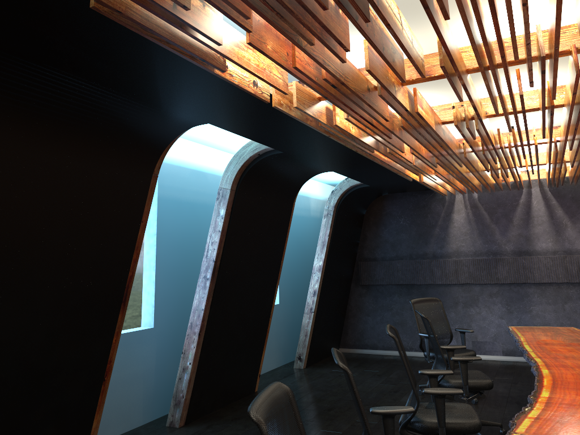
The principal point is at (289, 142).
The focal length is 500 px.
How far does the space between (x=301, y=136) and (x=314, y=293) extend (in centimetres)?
447

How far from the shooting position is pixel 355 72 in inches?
138

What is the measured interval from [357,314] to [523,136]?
17.6ft

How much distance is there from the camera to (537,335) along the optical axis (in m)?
6.08

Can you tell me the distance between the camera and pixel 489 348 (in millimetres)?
8743

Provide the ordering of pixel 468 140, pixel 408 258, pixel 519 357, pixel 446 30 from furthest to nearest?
pixel 408 258
pixel 519 357
pixel 468 140
pixel 446 30

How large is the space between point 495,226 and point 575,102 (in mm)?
5356

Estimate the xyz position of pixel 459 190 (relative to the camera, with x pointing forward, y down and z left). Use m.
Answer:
(9.01, 0.85, -3.08)

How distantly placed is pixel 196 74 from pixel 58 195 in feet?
5.00

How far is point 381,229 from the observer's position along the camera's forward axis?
10.0m

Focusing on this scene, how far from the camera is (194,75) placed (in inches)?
133

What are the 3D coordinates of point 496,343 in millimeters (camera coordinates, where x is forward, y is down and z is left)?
(8713, 3518, -3621)

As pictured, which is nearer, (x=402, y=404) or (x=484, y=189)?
(x=402, y=404)

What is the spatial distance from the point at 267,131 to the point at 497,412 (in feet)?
14.1

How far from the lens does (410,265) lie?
378 inches

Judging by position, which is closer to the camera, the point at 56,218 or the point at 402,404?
the point at 56,218

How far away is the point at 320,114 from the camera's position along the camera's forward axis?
13.5ft

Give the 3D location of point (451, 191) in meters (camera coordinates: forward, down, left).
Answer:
(9.07, 0.89, -2.95)

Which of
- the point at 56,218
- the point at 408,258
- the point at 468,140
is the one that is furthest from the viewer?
the point at 408,258

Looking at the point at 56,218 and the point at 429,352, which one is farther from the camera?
the point at 429,352

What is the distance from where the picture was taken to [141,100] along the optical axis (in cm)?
385

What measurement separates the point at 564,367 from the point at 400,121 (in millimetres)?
2554

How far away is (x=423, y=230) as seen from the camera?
964 cm
